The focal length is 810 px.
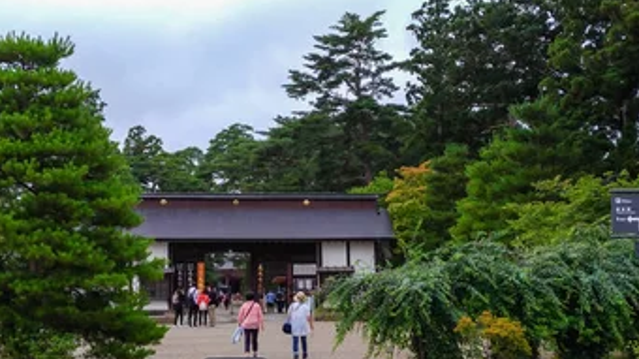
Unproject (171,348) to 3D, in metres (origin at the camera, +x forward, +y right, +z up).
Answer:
(19.25, -3.54, -4.06)

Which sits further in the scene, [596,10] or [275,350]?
[596,10]

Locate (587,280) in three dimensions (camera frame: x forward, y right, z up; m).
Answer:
(11.88, 3.95, -1.50)

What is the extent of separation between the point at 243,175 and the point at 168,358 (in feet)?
132

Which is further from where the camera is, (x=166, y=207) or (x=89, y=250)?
(x=166, y=207)

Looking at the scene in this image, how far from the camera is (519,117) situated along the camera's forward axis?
25.1m

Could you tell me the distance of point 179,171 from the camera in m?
57.2

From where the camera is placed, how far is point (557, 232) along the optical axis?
17794mm

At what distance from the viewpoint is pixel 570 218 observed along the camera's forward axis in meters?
18.7

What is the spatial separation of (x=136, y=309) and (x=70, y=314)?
1097mm

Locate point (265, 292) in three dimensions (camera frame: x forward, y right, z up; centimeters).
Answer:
(4327, -288, -606)

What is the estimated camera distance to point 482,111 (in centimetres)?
3591

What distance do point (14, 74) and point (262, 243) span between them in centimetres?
2734

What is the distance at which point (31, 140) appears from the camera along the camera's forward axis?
1239cm

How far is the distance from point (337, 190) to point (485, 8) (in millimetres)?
19890

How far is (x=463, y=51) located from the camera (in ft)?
111

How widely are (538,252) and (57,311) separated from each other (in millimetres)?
7448

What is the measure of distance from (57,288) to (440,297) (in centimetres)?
563

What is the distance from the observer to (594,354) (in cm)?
1230

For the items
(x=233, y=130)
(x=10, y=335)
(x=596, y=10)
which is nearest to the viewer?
(x=10, y=335)

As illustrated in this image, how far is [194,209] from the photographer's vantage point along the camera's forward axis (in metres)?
40.7

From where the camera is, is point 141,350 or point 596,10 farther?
point 596,10

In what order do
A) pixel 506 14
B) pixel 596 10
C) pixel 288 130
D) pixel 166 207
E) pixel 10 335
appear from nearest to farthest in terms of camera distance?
pixel 10 335, pixel 596 10, pixel 506 14, pixel 166 207, pixel 288 130
